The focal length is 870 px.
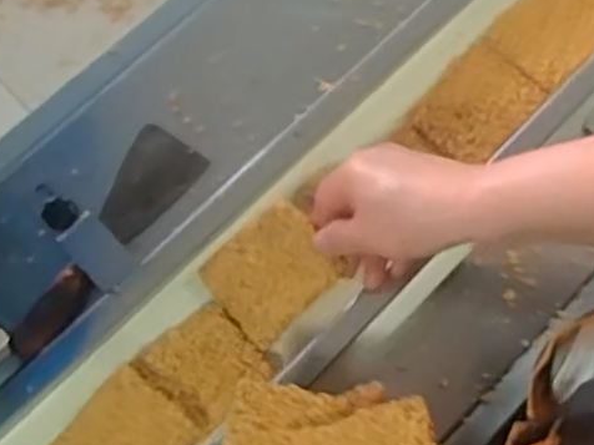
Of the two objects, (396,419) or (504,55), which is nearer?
(396,419)

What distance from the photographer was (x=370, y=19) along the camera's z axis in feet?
2.140

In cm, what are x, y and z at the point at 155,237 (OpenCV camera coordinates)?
(-9.7, 1.0, 61.2)

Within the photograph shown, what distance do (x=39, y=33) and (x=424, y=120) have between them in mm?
994

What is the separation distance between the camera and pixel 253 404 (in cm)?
53.7

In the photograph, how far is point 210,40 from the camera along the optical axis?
651 millimetres

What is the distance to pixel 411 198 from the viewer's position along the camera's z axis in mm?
499

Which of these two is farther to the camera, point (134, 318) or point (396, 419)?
point (134, 318)

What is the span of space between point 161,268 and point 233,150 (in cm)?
9.9

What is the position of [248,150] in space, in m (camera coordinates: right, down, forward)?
(-0.034, -0.053, 0.633)

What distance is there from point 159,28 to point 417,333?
0.974ft

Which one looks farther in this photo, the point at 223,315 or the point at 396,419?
the point at 223,315

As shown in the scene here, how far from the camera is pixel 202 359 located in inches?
23.36

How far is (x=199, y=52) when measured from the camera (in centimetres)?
64.8

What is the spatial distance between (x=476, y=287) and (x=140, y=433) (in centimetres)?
24.3

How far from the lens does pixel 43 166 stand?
2.052 ft

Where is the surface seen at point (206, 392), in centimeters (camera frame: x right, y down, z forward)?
(-5.9, 11.1, 58.9)

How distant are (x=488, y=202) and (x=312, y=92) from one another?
221 millimetres

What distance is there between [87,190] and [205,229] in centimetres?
9.2

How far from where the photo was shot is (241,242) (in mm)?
594

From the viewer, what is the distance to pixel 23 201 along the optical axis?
624 millimetres
